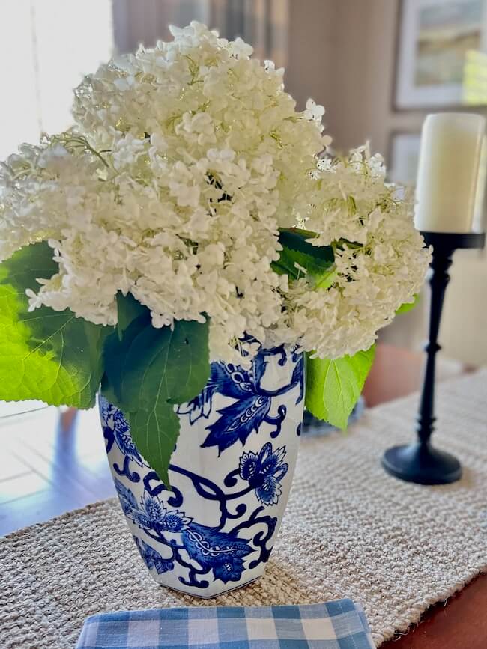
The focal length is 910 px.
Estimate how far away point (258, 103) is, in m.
0.72
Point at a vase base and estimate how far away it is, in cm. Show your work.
Location: (213, 594)
Opposite edges: (159, 585), (259, 579)
Span in pixels = √((259 − 159)² + (585 − 579)²) = 100 px
Physical span ≈ 8.9 cm
Distance = focal length × physical span / span in pixels = 910 × 8.9 / 100 = 81.0 cm
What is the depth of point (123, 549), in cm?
86.5
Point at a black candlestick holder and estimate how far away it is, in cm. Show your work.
Location: (422, 450)
Opposite edges: (420, 483), (449, 232)
Span in pixels = √((449 − 420)² + (483 − 232)²) = 253 px
Physical span ≈ 28.8 cm
Distance = focal length × physical span / span in pixels = 910 × 28.8 / 253 = 103.6 cm
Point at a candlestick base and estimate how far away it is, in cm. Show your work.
Location: (422, 464)
Opposite edges: (382, 458), (461, 471)
Span in pixels = √((461 − 382)² + (471 − 458)²) = 80 px
Physical span ≈ 9.1 cm
Distance = focal length × physical span / span in pixels = 910 × 9.1 / 80 = 103.5 cm
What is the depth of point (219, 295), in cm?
69.0
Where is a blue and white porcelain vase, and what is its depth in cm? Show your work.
Location: (214, 475)
Opposite edges: (162, 583), (282, 345)
Span in pixels = √((282 − 162)² + (583 − 345)²) = 267 px
Physical span ≈ 22.8 cm
Distance = focal length × physical span / span in pixels = 910 × 22.8 / 267 = 77.7 cm
